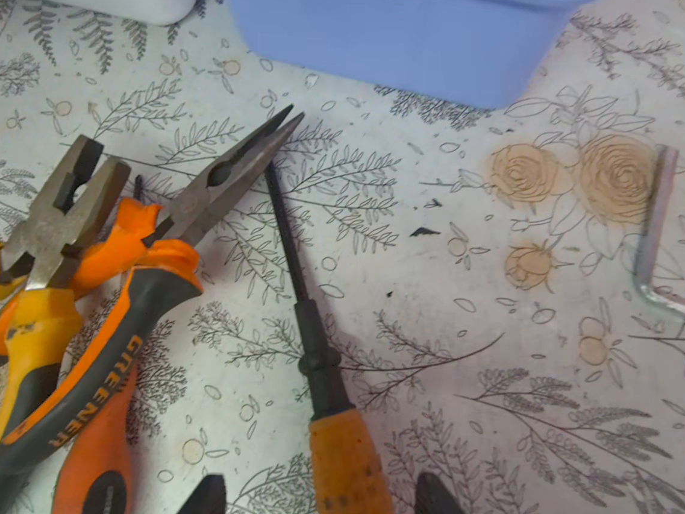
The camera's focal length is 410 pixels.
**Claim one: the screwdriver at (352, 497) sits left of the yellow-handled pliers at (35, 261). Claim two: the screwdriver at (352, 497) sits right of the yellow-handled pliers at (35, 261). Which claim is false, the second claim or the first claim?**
the first claim

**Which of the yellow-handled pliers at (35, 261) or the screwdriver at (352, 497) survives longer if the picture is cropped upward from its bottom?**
the yellow-handled pliers

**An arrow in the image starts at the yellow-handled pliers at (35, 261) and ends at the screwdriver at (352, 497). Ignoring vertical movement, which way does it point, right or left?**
right

